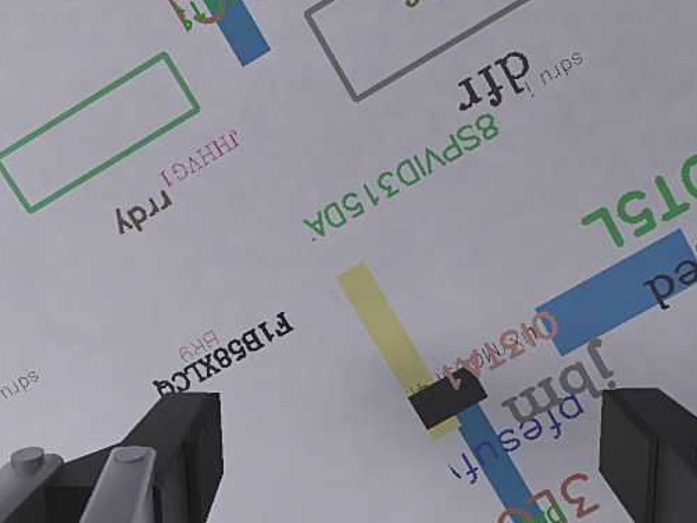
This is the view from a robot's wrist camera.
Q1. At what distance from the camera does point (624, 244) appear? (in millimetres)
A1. approximately 172 millimetres

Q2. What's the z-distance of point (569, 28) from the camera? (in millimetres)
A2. approximately 162 millimetres

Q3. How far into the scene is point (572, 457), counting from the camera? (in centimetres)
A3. approximately 18.2 centimetres

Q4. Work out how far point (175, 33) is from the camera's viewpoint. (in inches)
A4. approximately 6.3 inches

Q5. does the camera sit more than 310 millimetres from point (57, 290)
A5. no

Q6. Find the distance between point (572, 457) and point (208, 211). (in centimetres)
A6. approximately 10.8 centimetres

